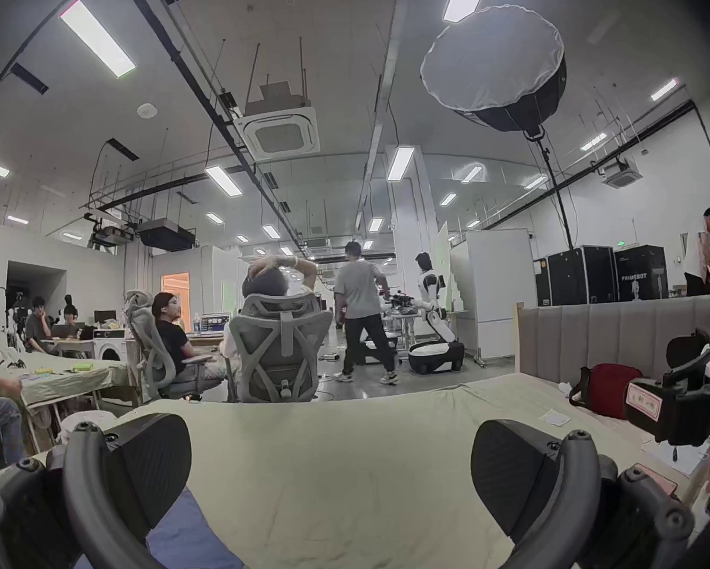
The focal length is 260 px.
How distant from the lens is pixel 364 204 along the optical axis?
7564 mm

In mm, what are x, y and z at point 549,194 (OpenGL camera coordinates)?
(5516, 2562, -5705)

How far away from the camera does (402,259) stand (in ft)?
20.648

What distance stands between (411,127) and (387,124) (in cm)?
61.7

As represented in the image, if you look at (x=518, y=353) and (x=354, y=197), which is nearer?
(x=518, y=353)

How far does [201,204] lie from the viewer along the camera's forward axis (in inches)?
271.45

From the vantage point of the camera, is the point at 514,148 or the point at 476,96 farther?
the point at 514,148

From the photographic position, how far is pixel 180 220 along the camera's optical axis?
640.2cm

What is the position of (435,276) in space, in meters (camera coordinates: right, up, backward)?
(1.010, 0.110, -3.161)

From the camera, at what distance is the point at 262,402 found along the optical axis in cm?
122.5

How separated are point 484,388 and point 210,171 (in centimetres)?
462.7

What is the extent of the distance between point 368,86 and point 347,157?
250.5 cm

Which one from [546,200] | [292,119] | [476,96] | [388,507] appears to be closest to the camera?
[388,507]

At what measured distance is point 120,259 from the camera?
5.419 m

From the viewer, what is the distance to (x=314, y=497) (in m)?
0.452

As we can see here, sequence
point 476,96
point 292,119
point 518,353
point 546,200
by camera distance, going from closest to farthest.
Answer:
point 476,96 < point 518,353 < point 292,119 < point 546,200

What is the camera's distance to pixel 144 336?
1354 millimetres

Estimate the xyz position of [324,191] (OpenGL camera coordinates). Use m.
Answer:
(-0.918, 2.889, -7.665)

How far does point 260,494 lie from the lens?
0.448 meters

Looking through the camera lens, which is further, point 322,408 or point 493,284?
point 493,284

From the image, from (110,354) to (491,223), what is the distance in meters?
9.833

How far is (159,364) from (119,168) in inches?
272.82

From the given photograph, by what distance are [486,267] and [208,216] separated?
769.3cm
